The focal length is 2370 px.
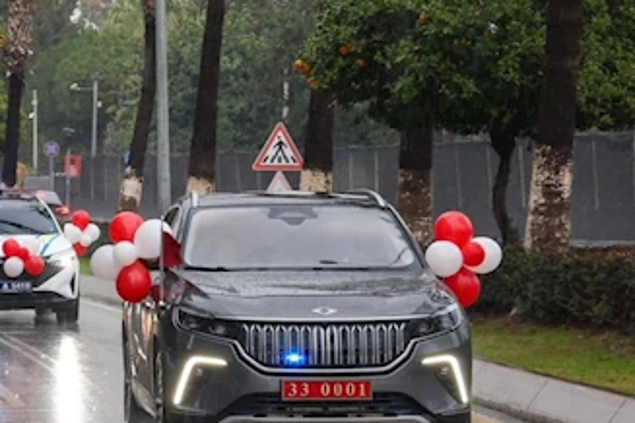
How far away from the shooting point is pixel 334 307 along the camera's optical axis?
586 inches

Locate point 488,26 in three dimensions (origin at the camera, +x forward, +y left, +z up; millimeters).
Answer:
(31078, -2230, 2424)

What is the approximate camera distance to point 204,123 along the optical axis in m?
43.3

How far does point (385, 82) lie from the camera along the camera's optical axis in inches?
1282

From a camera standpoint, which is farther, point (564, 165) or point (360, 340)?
point (564, 165)

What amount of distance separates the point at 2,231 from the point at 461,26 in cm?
689

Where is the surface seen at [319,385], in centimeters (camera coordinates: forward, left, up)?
(1461, -1, -107)

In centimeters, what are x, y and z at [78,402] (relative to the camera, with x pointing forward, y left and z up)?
(2006, 203, -163)

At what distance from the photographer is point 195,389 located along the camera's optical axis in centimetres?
1476

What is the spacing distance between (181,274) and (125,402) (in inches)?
108

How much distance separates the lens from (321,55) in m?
32.3

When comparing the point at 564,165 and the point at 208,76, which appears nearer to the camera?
the point at 564,165

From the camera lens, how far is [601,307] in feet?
77.9

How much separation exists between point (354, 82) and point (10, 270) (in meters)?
5.39

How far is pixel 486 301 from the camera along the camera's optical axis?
90.4 feet

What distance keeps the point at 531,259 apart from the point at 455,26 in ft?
16.8

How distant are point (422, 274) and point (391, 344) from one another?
130cm

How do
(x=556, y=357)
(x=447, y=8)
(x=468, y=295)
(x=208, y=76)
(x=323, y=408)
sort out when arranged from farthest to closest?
(x=208, y=76), (x=447, y=8), (x=556, y=357), (x=468, y=295), (x=323, y=408)

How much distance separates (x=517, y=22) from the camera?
102 feet

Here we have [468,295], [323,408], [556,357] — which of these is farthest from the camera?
[556,357]

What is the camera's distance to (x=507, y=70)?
3050 cm

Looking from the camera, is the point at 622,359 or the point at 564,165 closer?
the point at 622,359

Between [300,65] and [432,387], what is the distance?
1753 centimetres
